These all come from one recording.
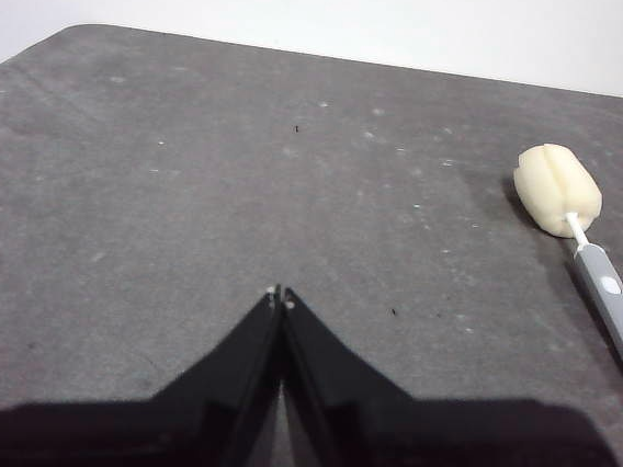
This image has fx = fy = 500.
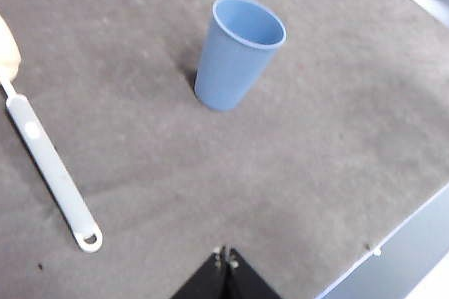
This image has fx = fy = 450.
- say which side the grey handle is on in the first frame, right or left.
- right
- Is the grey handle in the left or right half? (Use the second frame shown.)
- left
